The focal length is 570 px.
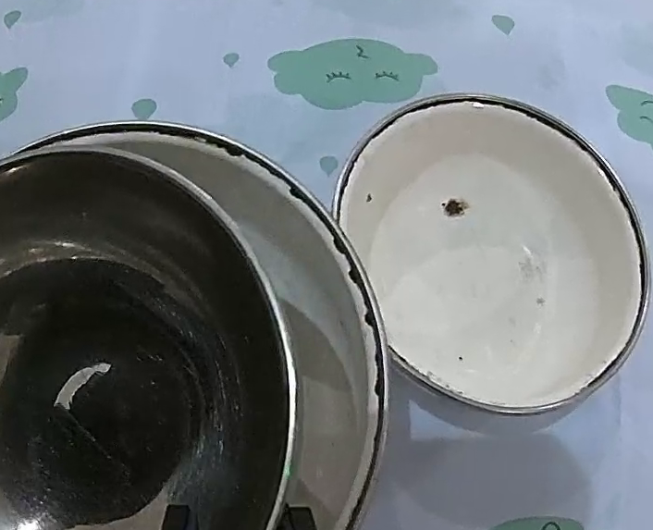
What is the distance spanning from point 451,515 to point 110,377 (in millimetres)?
124

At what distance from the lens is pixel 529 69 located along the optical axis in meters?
0.250

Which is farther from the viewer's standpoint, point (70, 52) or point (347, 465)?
point (70, 52)

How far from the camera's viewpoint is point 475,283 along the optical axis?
0.698ft

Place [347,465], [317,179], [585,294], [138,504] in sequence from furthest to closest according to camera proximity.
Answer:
1. [317,179]
2. [585,294]
3. [138,504]
4. [347,465]

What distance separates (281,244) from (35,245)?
6.9cm

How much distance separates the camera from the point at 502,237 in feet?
0.719

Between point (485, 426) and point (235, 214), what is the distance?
0.117 m

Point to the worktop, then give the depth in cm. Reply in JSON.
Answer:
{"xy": [412, 18], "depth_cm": 25.9}

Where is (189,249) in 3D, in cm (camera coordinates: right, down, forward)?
(-3.3, -0.4, 13.5)

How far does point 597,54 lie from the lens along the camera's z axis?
256 mm

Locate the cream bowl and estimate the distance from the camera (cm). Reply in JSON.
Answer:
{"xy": [490, 259], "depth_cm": 21.6}

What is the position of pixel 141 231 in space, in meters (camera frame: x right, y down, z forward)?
(-0.046, -0.009, 0.139)

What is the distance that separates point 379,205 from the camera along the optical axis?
21.5 centimetres

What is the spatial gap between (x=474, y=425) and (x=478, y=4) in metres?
0.205

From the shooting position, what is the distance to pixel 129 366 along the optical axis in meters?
0.155

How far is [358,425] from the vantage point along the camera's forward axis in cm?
12.5

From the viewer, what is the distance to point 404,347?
0.667 ft

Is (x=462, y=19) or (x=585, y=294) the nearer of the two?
(x=585, y=294)

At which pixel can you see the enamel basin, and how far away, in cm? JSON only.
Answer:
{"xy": [319, 296], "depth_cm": 13.8}
